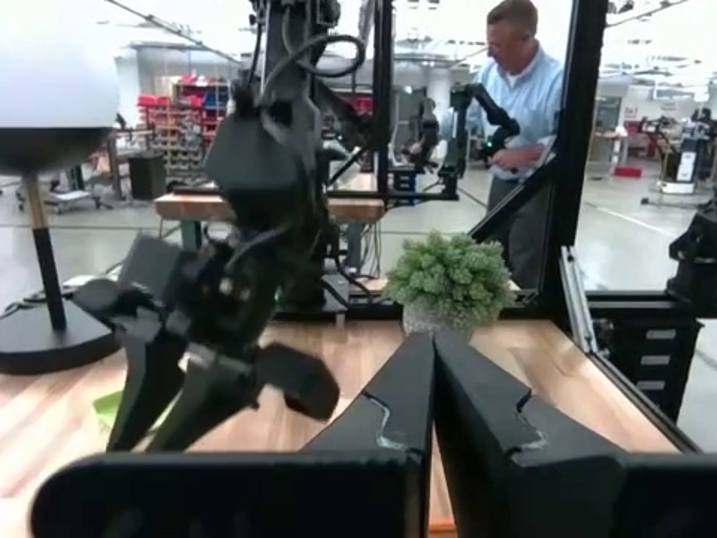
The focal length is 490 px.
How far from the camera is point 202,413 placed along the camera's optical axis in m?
0.304

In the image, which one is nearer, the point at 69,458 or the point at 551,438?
the point at 551,438

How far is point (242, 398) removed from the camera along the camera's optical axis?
31.8 cm

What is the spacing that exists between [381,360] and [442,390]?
0.507m

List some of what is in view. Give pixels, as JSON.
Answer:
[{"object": "person", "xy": [522, 90]}]

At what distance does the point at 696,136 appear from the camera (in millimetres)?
4454

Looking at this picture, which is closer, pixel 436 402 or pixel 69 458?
pixel 436 402

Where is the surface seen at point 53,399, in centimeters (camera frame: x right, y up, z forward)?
(-30.6, -13.2, 50.7)

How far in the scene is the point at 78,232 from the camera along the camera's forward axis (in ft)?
14.428

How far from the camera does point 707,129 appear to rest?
174.00 inches

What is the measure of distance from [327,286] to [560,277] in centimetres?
33.9

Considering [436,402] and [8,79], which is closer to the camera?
[436,402]

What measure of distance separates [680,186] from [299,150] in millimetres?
5451

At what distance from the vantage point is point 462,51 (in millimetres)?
3735

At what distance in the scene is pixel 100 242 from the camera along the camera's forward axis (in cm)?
410.0

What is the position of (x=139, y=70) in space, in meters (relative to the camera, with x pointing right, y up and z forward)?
(-2.105, 1.916, 4.839)

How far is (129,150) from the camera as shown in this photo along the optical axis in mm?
5185

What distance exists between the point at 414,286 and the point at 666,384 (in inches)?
18.83
